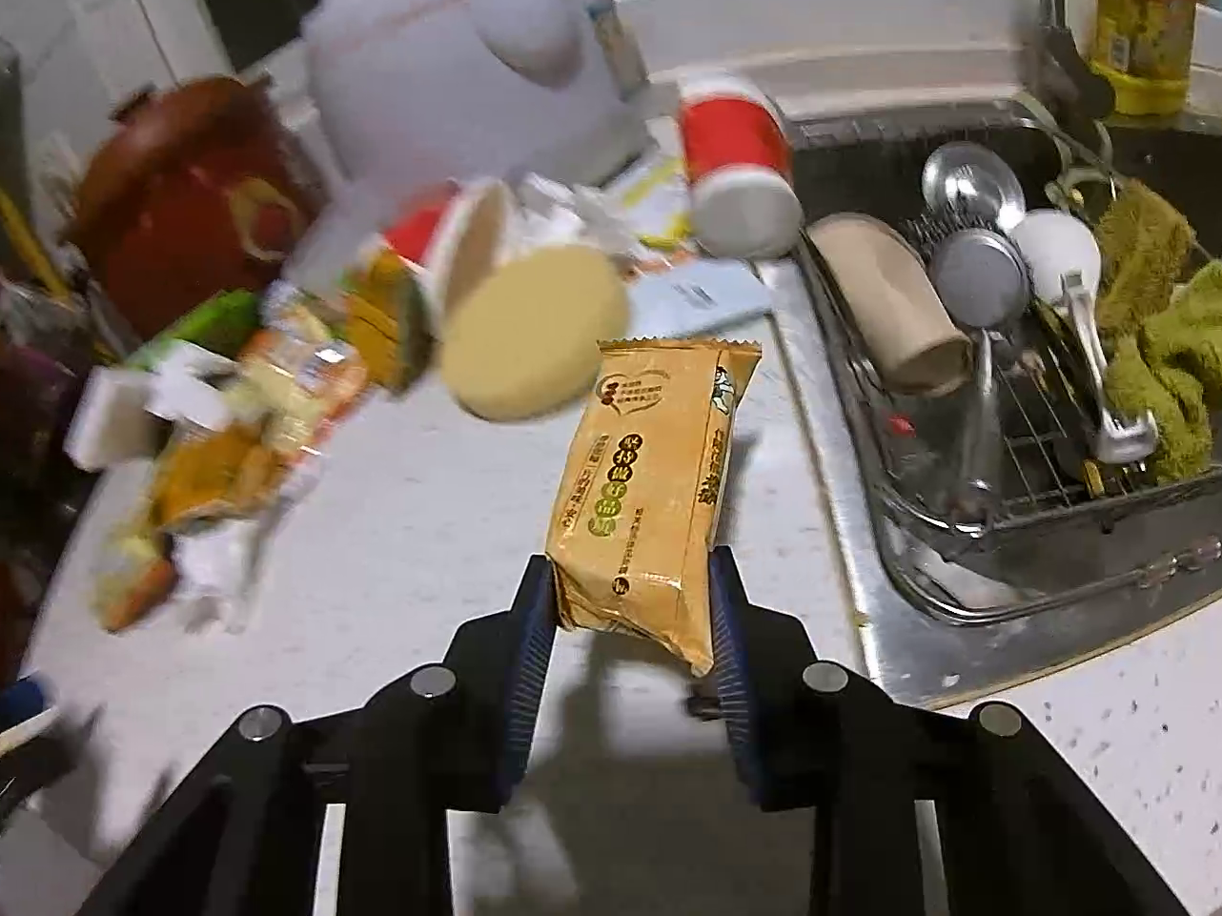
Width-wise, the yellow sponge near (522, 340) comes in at 87 millimetres.
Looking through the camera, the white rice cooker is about 247 millimetres away.
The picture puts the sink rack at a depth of 260 millimetres.
